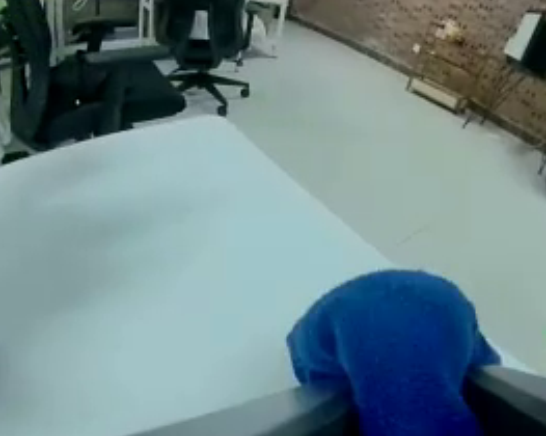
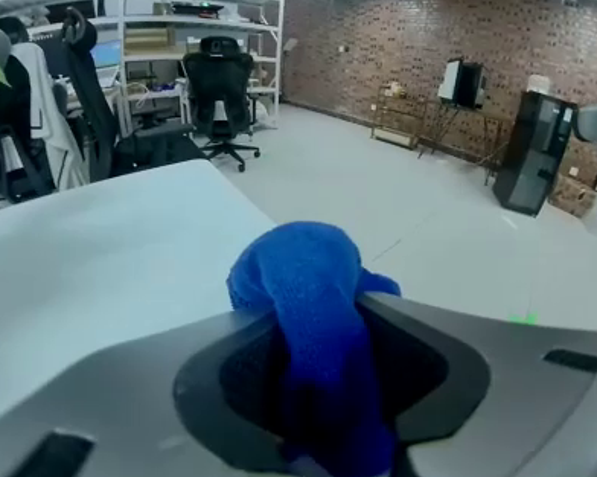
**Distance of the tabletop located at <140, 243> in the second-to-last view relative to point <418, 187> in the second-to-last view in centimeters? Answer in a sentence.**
It comes to 170 centimetres.

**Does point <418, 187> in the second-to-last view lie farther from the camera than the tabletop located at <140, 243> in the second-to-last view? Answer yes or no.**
yes

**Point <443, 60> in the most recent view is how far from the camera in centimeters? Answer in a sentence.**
I'd estimate 216 centimetres.

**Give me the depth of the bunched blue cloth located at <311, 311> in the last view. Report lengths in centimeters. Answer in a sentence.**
It's roughly 8 centimetres from the lens.

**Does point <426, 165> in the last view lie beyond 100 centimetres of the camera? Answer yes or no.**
yes

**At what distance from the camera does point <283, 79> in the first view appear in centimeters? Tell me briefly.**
Roughly 266 centimetres from the viewpoint.

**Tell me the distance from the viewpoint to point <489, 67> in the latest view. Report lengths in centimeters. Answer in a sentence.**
It's 179 centimetres away.

